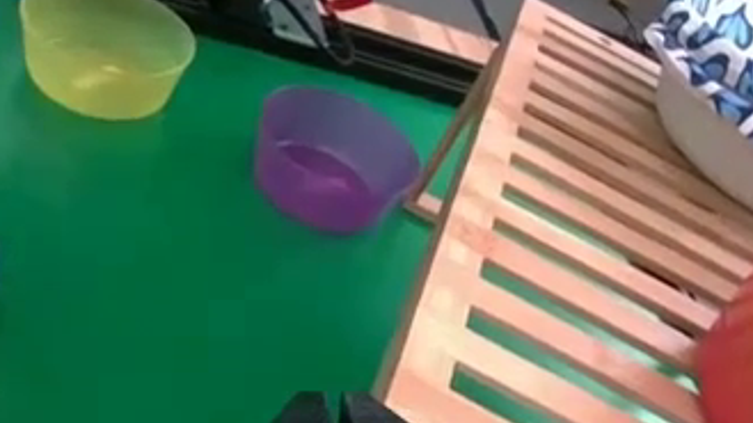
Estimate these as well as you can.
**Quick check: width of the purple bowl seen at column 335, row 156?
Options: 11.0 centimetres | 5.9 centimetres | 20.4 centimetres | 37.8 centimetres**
11.0 centimetres

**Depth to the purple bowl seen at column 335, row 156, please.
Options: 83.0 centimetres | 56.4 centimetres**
56.4 centimetres

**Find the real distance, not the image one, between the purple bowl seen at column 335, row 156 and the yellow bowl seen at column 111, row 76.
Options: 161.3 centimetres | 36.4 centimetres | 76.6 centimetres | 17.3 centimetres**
17.3 centimetres

